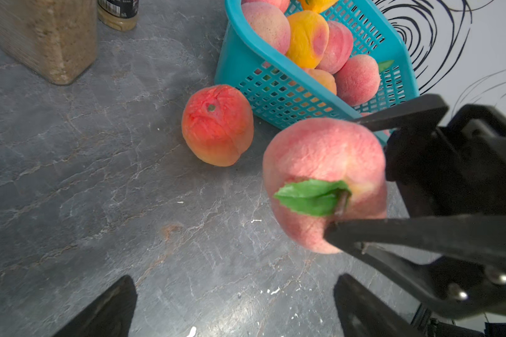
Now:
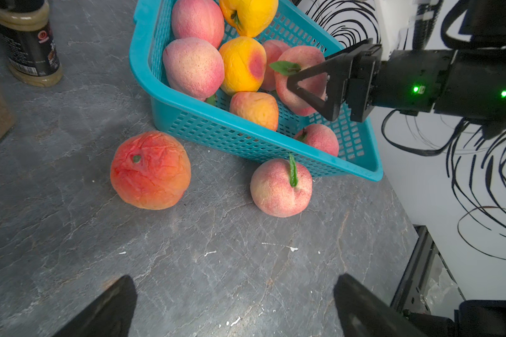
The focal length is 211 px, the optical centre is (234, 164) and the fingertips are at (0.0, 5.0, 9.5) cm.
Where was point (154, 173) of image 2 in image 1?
[229, 123]
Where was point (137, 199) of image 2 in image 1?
[206, 147]
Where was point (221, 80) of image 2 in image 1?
[286, 49]
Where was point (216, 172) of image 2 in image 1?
[265, 144]
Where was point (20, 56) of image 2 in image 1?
out of view
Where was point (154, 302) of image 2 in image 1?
[205, 255]
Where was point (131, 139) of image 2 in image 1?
[205, 90]
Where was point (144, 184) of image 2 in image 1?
[218, 132]
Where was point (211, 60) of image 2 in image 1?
[282, 26]
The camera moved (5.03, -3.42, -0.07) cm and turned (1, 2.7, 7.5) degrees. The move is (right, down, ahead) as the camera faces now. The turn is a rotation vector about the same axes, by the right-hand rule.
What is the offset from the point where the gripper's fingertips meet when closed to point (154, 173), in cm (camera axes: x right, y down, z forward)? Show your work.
In image 1: (229, 123)
Lens distortion: small
With the camera's turn undone = (229, 123) rotated by (-1, -2.7, -7.5) degrees = (214, 128)
Disparity in x = 214 - 154 = 60 px
Pixels from centre = 214 - 234 = -20 px
Depth = (focal length * move right - pixels from centre * move ahead) / disparity = (211 * 5.03 - (-20) * (-0.07)) / 60 = (1061.33 - 1.4) / 60 = 1059.93 / 60 = 17.7 cm
Right of the camera = (x - centre x) * depth / focal length = (154 - 234) * 17.7 / 211 = -6.7 cm
Down from the camera = (y - centre y) * depth / focal length = (173 - 164) * 17.7 / 211 = 0.8 cm
From the fingertips = (right, down, depth) - fingertips = (-6.7, 0.8, 17.7) - (0.0, 5.0, 9.5) = (-6.7, -4.2, 8.2) cm
Would the fingertips close on that exact spot? no
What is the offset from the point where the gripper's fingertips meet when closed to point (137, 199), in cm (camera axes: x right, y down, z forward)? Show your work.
In image 1: (206, 147)
Lens distortion: small
With the camera's turn undone = (206, 147) rotated by (-1, -2.7, -7.5) degrees = (194, 155)
Disparity in x = 194 - 137 = 57 px
Pixels from centre = 194 - 234 = -40 px
Depth = (focal length * move right - pixels from centre * move ahead) / disparity = (211 * 5.03 - (-40) * (-0.07)) / 57 = (1061.33 - 2.8) / 57 = 1058.53 / 57 = 18.6 cm
Right of the camera ≈ -8.6 cm
Down from the camera ≈ 2.9 cm
From the fingertips = (right, down, depth) - fingertips = (-8.6, 2.9, 18.6) - (0.0, 5.0, 9.5) = (-8.6, -2.1, 9.1) cm
Would the fingertips close on that exact spot? no
